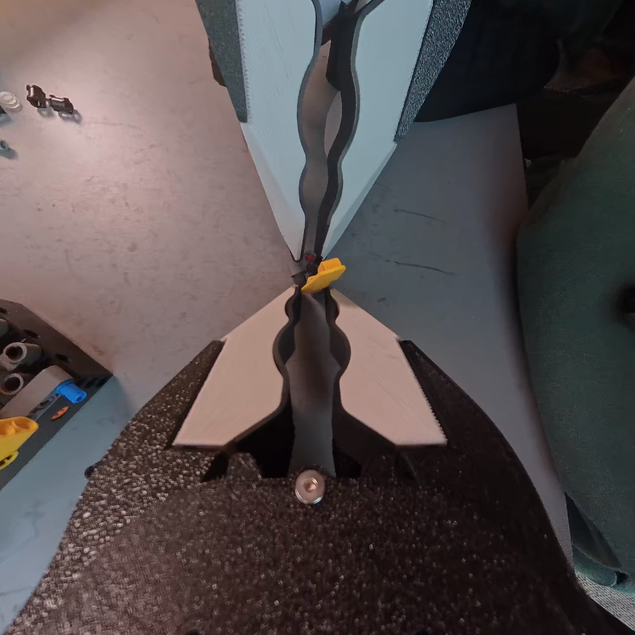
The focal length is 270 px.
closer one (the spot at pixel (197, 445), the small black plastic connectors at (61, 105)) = The spot at pixel (197, 445)
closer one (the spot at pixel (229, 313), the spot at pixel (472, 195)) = The spot at pixel (229, 313)
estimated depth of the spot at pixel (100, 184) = 5.8 in
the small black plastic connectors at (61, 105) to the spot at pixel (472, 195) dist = 10.1 in
